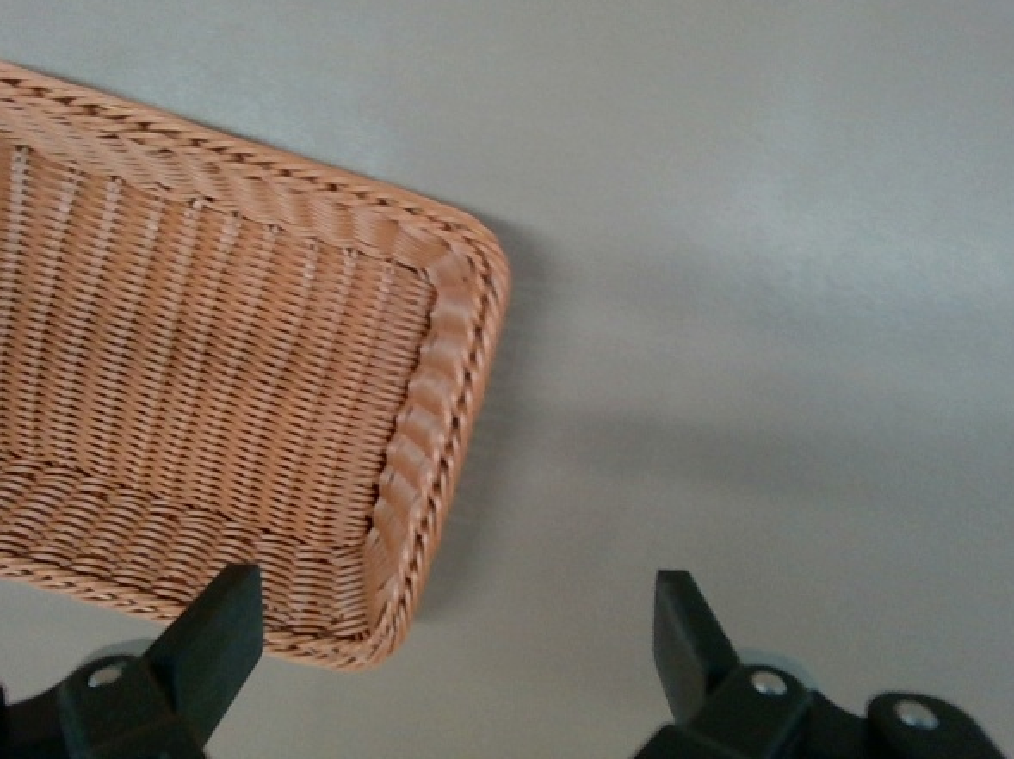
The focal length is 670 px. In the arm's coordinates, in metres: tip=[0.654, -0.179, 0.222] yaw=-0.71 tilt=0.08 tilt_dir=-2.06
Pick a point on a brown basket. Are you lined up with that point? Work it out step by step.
Brown basket: pixel (217, 341)
Where the gripper would land: (474, 428)
Error right in the image ≈ -0.143 m
Error up in the image ≈ 0.037 m
Image right, in the arm's axes = (cos(yaw), sin(yaw)) = (cos(-0.71), sin(-0.71)) = (0.758, -0.652)
Image up, in the arm's axes = (-sin(yaw), cos(yaw)) = (0.652, 0.758)
Move = error right · image right + error up · image up = -0.143 · (0.758, -0.652) + 0.037 · (0.652, 0.758) = (-0.084, 0.121) m
Goal = tip + move = (0.654, -0.179) + (-0.084, 0.121) = (0.570, -0.058) m
Distance to move = √((-0.084)² + 0.121²) = 0.147 m
Lined up (within 0.02 m)? 0.147 ≥ 0.02, so no
